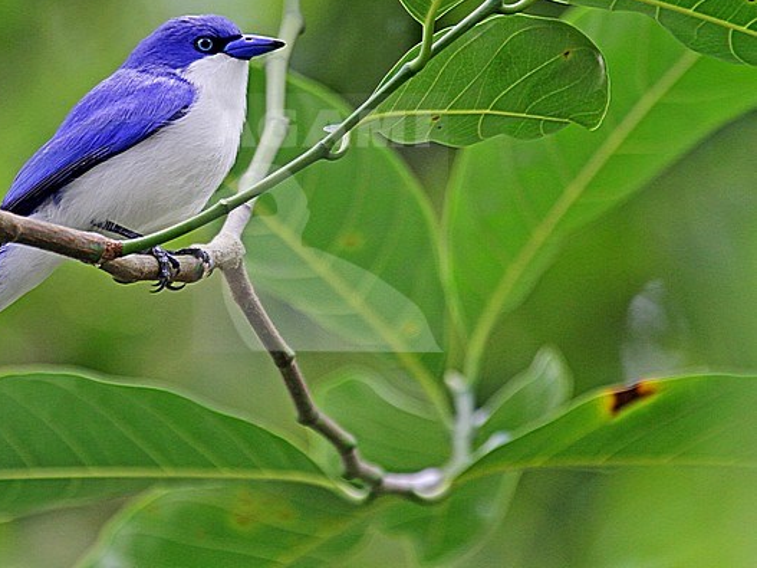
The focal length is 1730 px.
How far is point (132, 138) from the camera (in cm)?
50.3
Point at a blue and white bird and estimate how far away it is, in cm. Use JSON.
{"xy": [128, 156], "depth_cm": 50.1}
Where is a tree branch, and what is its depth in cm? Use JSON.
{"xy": [312, 409], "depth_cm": 57.1}
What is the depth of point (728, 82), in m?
0.678
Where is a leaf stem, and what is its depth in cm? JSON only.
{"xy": [338, 131], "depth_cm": 45.1}
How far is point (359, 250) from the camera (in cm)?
68.1
